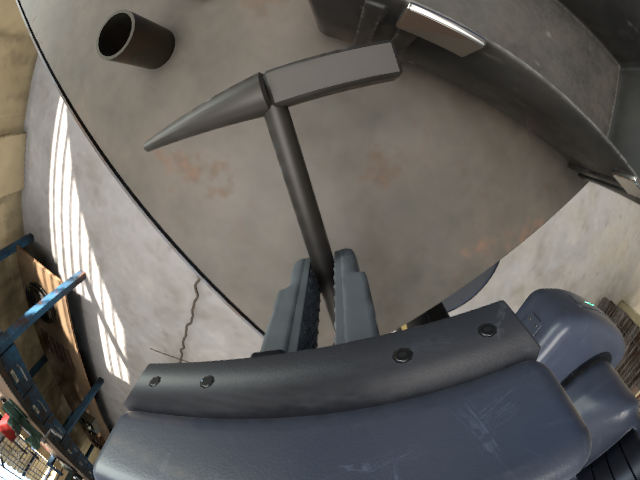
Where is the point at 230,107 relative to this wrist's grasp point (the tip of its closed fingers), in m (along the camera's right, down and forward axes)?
(-0.044, -0.075, -0.046)

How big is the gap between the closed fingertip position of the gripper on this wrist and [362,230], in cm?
12.9

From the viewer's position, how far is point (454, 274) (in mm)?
291

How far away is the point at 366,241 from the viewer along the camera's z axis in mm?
280

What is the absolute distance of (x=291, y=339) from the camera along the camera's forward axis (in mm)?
92

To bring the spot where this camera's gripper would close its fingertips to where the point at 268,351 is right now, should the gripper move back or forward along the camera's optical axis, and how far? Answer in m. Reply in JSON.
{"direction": "back", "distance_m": 0.072}

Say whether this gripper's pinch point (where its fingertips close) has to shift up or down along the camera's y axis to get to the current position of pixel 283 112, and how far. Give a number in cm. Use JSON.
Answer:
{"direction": "up", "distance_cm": 7.3}

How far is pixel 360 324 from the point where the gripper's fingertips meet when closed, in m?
0.068

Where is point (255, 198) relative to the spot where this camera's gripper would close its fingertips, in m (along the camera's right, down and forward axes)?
(-0.068, -0.057, 0.112)

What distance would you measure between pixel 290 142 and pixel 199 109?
47 millimetres

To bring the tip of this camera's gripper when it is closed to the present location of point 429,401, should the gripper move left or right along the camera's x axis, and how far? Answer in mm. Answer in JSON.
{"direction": "right", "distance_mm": 16}

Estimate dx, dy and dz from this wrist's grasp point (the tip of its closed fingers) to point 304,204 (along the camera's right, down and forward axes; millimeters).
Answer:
(-11, -33, -27)

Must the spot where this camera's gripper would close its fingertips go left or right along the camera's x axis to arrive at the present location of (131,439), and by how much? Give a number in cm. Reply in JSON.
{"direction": "left", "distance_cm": 5.1}

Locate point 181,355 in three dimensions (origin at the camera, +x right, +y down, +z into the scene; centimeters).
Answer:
(-84.4, 70.4, 144.6)

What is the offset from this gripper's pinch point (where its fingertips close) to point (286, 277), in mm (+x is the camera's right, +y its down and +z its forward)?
(-41, 25, 144)

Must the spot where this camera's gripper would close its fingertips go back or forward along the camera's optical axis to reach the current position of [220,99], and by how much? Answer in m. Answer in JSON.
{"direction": "back", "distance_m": 0.047}

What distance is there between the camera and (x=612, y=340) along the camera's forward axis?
8.02 inches

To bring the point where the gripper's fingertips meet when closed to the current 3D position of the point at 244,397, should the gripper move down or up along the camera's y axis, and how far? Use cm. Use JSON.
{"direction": "down", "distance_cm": 2.0}

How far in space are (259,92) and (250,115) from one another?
0.013 metres

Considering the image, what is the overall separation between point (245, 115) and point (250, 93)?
11 millimetres
